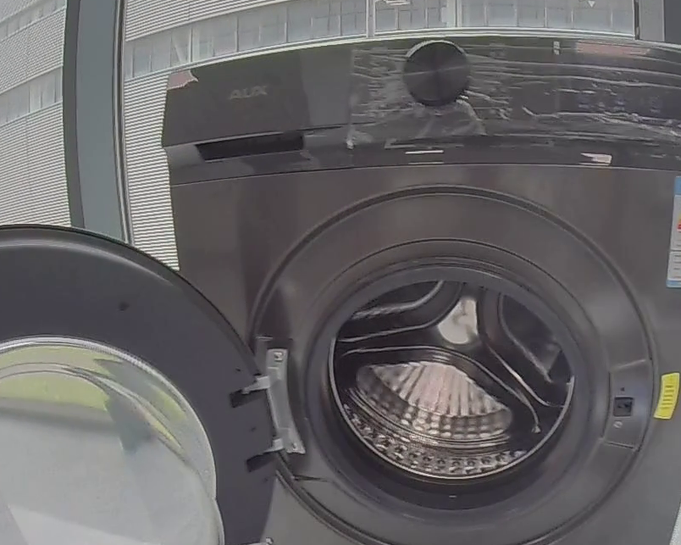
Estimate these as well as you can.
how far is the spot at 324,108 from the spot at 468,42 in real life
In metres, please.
0.143 metres
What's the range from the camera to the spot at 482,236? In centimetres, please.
Depth: 39.2 centimetres.
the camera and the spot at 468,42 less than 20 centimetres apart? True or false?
false
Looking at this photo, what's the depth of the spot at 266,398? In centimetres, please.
About 46.8 centimetres from the camera.
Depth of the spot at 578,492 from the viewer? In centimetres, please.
Somewhere near 40.7 centimetres.
